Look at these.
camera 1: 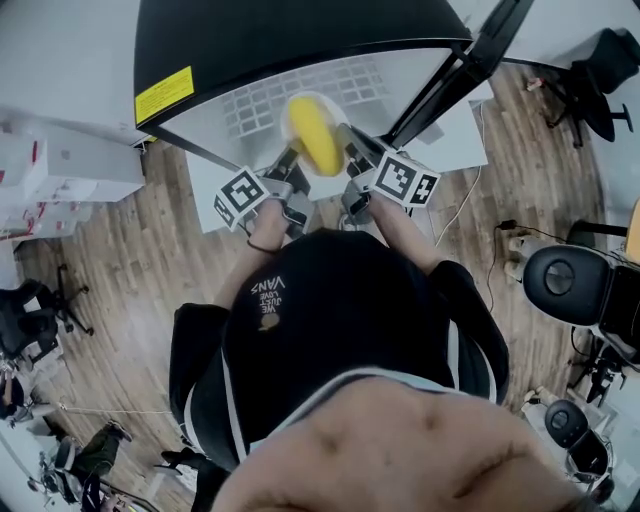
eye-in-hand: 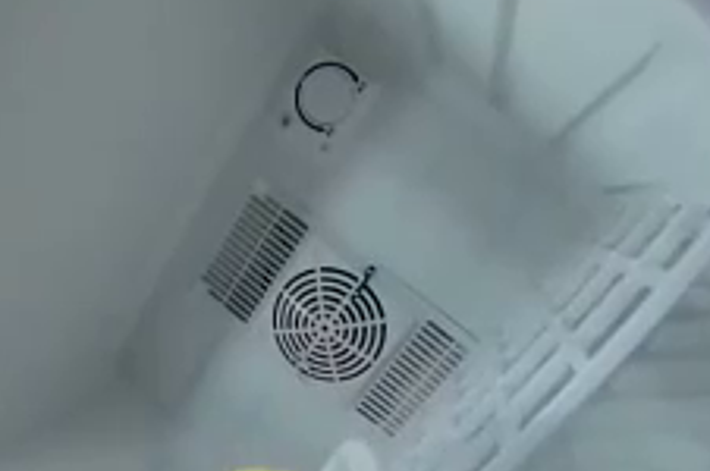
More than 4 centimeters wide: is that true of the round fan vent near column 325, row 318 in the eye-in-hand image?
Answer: yes
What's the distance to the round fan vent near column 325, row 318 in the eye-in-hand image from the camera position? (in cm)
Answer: 32.4 centimeters
